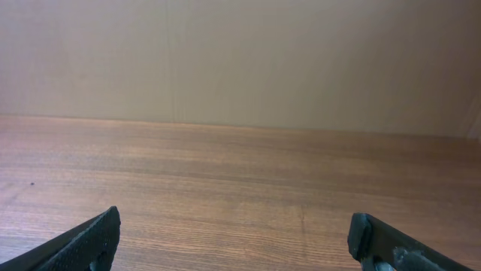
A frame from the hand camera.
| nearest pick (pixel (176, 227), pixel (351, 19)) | Pixel (176, 227). |
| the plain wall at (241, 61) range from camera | 565 millimetres. |
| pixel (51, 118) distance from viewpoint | 659 millimetres. |
